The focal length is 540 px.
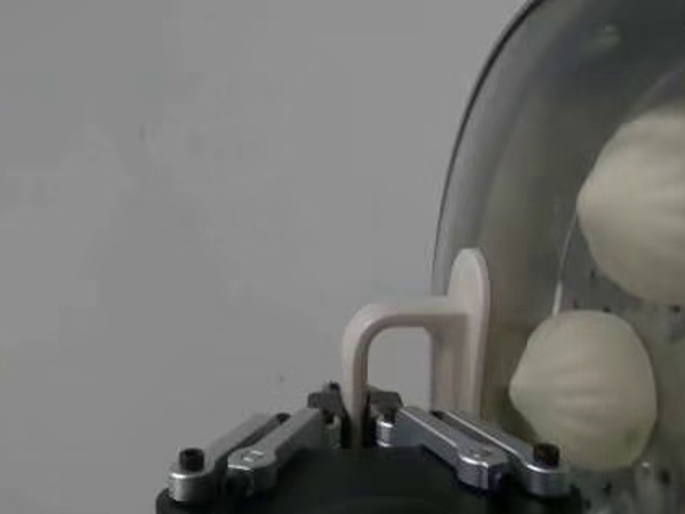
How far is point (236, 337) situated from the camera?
1.645 feet

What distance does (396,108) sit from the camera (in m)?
0.51

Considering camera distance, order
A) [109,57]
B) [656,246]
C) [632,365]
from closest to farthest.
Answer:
[656,246] < [632,365] < [109,57]

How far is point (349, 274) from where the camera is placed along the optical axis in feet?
1.67

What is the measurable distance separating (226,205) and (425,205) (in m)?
0.19

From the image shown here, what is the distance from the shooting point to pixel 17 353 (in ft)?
1.60

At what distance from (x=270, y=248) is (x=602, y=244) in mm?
338

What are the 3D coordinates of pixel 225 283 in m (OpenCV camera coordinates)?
(-0.111, 0.025, 0.500)

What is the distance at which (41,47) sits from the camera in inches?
18.89

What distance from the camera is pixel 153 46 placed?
486 mm

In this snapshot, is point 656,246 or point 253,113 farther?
point 253,113

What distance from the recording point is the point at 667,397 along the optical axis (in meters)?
0.23

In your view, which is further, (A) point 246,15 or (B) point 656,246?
(A) point 246,15

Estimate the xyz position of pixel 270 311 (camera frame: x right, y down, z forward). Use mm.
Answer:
(-68, 52, 503)

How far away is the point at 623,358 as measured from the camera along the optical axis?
23.8 centimetres

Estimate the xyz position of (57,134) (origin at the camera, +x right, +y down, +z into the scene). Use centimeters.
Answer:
(-26.2, -11.3, 48.3)

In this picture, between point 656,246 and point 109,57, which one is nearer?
point 656,246

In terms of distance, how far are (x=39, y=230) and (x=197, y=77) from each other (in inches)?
8.01

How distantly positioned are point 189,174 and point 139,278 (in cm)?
10.8

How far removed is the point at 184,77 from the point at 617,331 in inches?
16.31

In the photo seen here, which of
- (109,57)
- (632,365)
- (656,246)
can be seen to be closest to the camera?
(656,246)

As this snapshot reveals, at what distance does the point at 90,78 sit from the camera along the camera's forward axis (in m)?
0.48

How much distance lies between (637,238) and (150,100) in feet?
1.41
